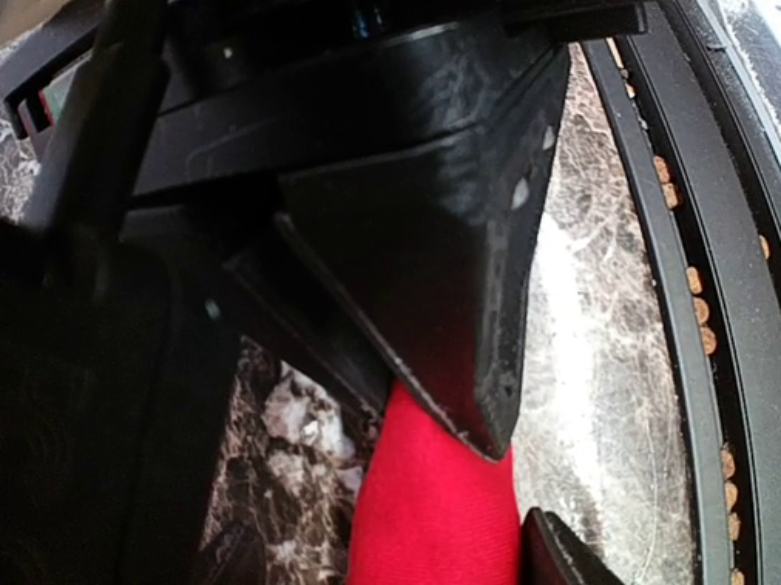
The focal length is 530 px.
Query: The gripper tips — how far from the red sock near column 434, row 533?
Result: About 0.5 inches from the red sock near column 434, row 533.
